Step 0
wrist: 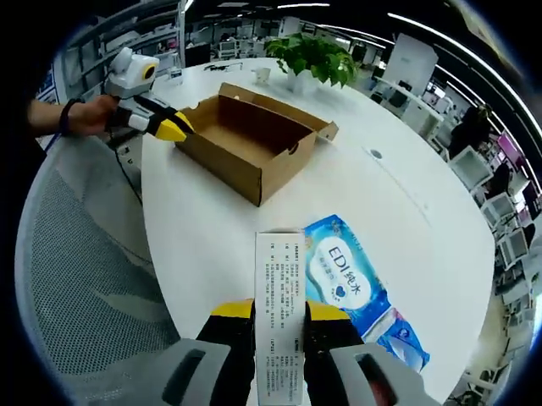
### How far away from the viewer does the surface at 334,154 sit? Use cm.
41.4 centimetres

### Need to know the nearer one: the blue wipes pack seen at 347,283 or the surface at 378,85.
the blue wipes pack seen at 347,283

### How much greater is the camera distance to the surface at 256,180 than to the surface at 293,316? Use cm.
16.3 centimetres

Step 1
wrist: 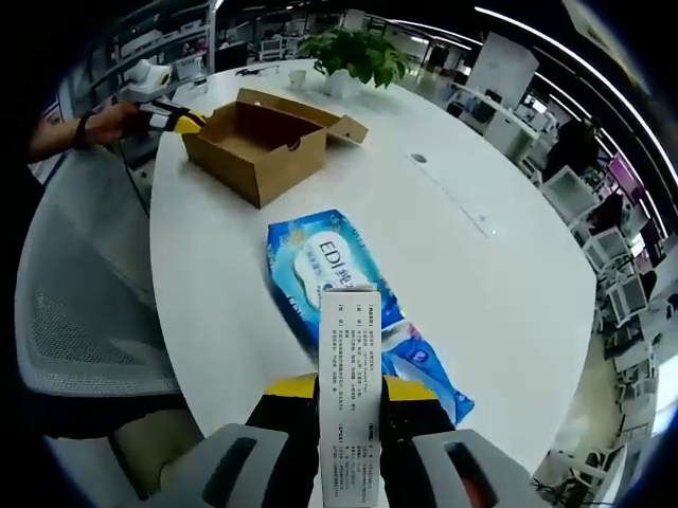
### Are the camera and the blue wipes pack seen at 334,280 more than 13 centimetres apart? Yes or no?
yes

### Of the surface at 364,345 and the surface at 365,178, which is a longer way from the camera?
the surface at 365,178

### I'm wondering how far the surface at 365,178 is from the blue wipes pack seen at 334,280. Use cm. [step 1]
24.4 centimetres

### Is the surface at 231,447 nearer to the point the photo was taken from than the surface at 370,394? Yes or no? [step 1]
yes

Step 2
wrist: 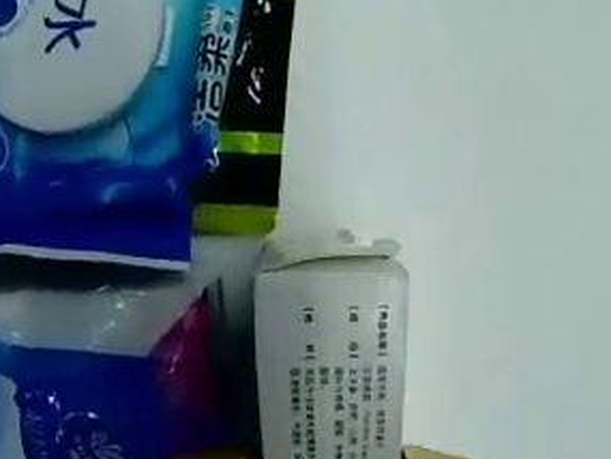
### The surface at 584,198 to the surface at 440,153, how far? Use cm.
6.4 centimetres

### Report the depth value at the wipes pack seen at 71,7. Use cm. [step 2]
9.4 centimetres

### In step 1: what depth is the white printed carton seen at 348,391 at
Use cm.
8.6 centimetres

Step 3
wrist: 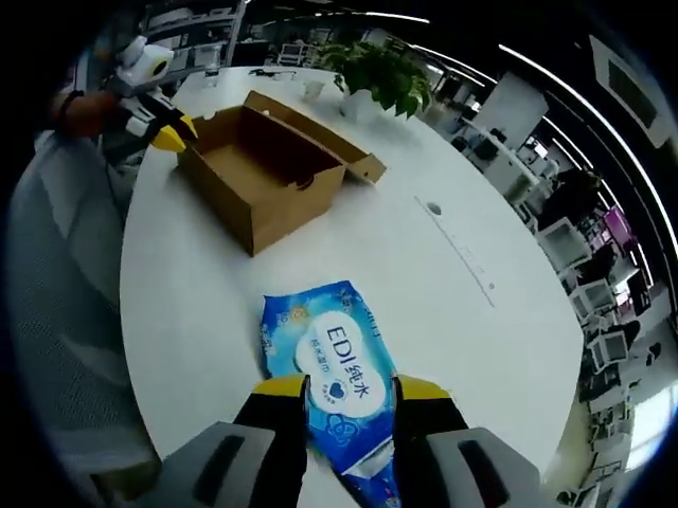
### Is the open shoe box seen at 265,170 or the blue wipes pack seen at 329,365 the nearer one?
the blue wipes pack

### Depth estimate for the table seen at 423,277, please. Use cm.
34.5 centimetres

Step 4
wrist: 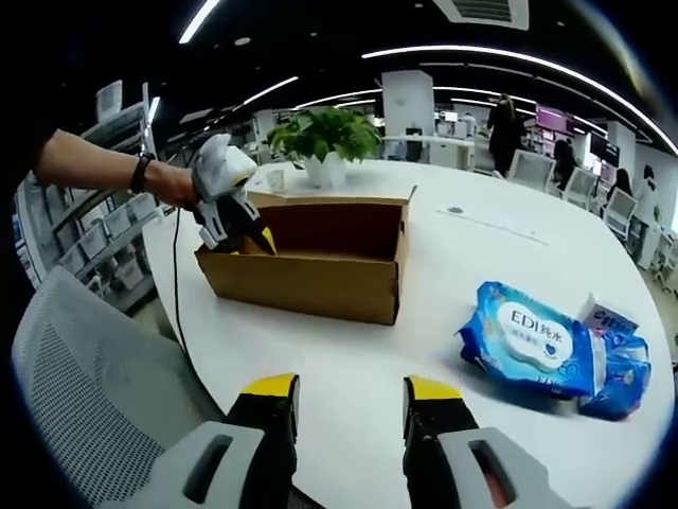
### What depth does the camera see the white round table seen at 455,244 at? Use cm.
38.1 centimetres

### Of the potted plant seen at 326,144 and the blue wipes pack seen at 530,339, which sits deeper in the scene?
the potted plant

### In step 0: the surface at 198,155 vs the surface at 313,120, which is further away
the surface at 313,120

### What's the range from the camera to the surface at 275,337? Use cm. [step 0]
8.3 centimetres

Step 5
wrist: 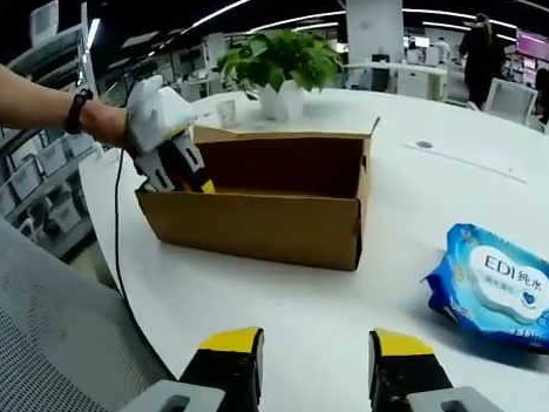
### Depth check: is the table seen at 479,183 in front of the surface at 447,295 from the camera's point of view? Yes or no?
no

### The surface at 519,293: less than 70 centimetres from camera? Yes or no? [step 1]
yes

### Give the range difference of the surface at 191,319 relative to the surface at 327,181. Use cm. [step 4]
-44.5 centimetres

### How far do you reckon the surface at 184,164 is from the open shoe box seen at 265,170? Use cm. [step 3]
15.7 centimetres

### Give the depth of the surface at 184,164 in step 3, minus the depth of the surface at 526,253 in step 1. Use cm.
-12.4 centimetres

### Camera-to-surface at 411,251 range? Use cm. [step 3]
36.5 centimetres

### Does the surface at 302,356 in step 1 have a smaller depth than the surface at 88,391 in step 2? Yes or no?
no

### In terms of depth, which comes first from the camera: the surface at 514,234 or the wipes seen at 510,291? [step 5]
the wipes seen at 510,291

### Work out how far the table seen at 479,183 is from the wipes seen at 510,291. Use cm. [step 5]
27.0 centimetres

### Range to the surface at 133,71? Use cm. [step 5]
471.9 centimetres

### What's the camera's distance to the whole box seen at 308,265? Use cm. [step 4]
23.0 centimetres

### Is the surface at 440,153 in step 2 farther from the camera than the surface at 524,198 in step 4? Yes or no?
no

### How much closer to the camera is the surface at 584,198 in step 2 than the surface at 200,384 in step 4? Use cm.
5.0 centimetres

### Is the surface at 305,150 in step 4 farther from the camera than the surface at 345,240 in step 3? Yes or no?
yes

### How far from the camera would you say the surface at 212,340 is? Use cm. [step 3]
19.8 centimetres

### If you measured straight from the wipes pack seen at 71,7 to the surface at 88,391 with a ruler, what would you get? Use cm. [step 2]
9.2 centimetres

